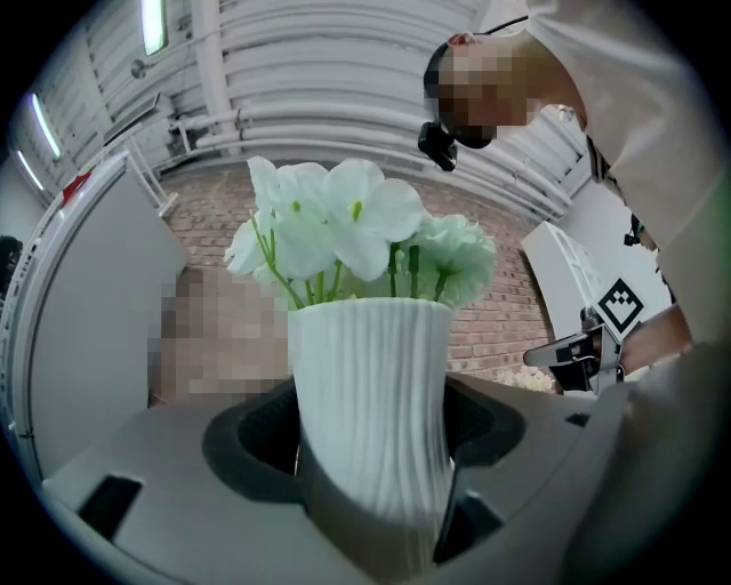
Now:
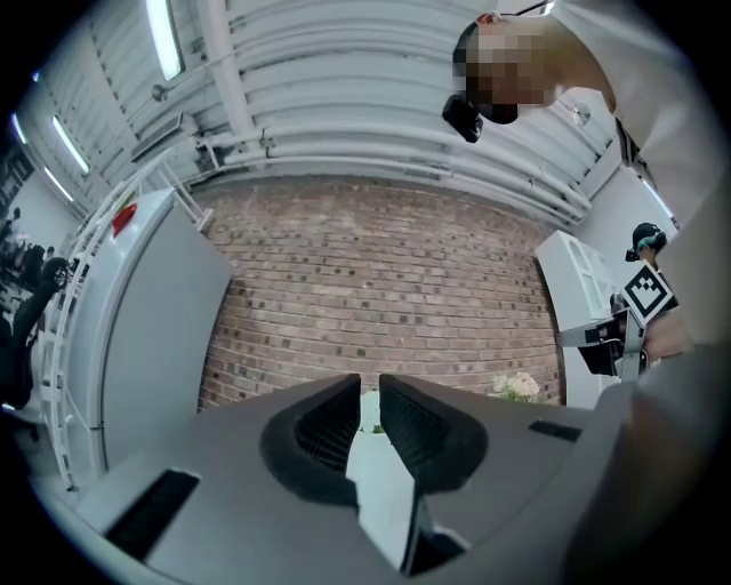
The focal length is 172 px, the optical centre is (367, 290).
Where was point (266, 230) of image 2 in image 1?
[231, 213]
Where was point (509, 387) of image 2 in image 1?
[519, 384]
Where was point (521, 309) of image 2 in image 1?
[511, 300]
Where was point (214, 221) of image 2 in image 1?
[178, 206]
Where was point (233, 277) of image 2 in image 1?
[189, 264]
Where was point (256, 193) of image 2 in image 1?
[225, 177]
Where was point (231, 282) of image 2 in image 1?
[186, 270]
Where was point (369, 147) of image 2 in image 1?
[350, 132]
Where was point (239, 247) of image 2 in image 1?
[200, 232]
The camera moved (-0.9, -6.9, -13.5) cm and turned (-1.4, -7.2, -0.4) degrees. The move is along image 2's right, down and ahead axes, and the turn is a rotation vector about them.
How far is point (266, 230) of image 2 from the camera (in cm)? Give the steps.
Match in image 1: (231, 213)
Lens distortion: too large to triangulate
Estimated depth ≈ 104.2 cm
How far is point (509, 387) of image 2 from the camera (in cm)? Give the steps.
Match in image 1: (519, 384)
Lens distortion: too large to triangulate
Estimated depth ≈ 45.8 cm
